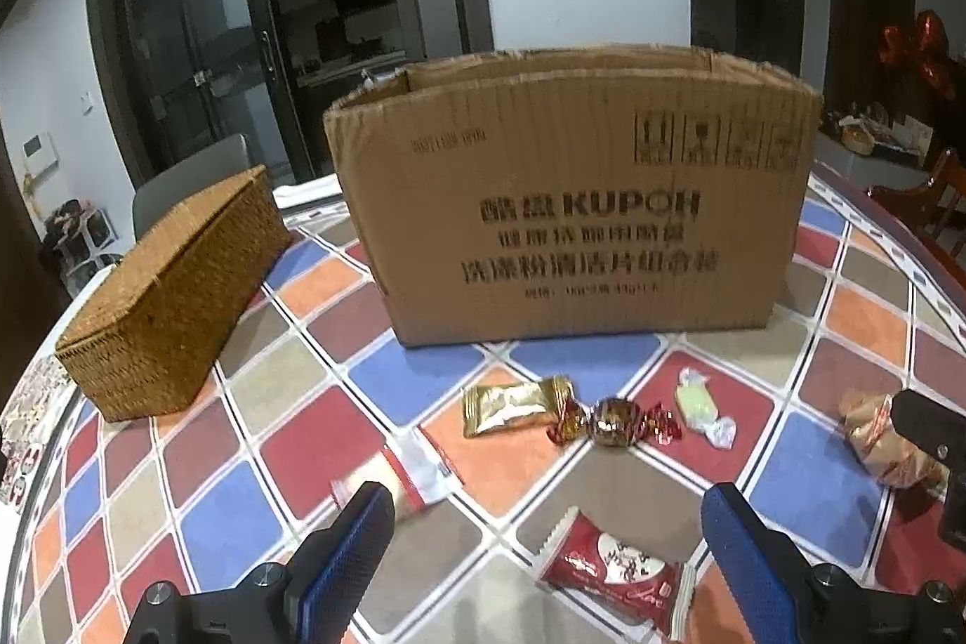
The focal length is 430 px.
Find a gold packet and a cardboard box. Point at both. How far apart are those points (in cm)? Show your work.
Gold packet: at (491, 407), depth ≈ 21.7 cm
Cardboard box: at (589, 189), depth ≈ 18.1 cm
Offset in the image plane ≈ 11.0 cm
Depth offset = 21.7 - 18.1 = 3.6 cm
Distance = √(offset in the image plane² + depth offset²) = √(11.0² + 3.6²) = 11.6 cm
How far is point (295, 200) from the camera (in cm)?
50.2
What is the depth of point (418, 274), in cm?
21.6
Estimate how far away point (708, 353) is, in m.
0.241
